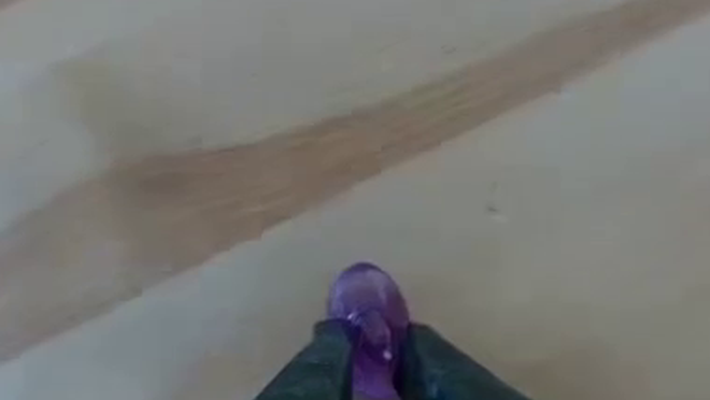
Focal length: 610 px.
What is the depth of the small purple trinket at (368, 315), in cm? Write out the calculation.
Real size ~ 1.9 cm
Edges: (350, 265), (395, 384)
Size in pixels = sqrt((395 - 350)**2 + (384 - 265)**2) = 127 px
Distance from the camera = focal length * real size / size in pixels = 610 * 1.9 / 127 = 9.1 cm
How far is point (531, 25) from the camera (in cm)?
8.4
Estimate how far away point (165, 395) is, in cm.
8.9
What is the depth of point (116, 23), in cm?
8.4
